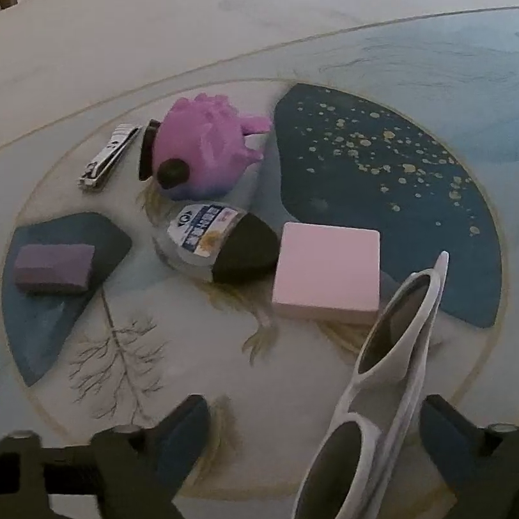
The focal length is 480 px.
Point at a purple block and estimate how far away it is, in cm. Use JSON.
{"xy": [55, 268], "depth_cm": 18.8}
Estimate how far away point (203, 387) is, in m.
0.17
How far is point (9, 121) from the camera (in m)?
0.27
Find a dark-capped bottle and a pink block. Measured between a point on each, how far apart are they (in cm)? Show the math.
Dark-capped bottle: pixel (218, 238), depth ≈ 19.3 cm
Pink block: pixel (328, 280), depth ≈ 19.1 cm
Gap in the image plane ≈ 4.8 cm
Depth gap = 19.3 − 19.1 = 0.2 cm
Distance = √(gap in the image plane² + depth gap²) = √(4.8² + 0.2²) = 4.8 cm
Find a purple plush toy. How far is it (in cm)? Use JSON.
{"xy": [205, 152], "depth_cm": 19.2}
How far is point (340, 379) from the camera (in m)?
0.18
